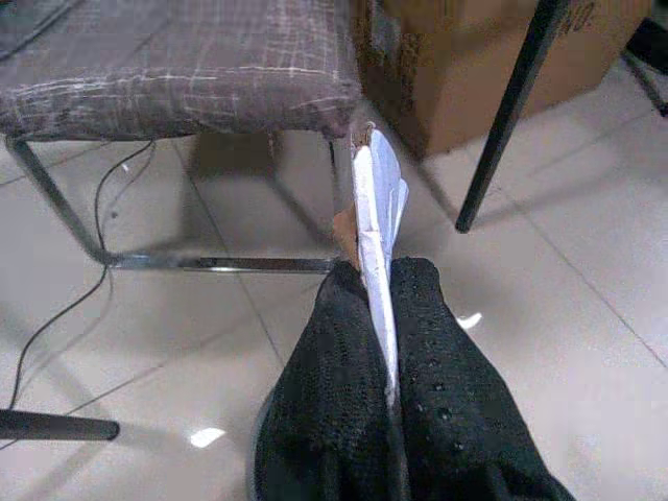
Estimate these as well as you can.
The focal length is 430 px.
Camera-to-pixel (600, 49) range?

approximately 88.3 centimeters

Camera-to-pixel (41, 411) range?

approximately 71.6 centimeters

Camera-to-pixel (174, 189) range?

approximately 92.4 centimeters

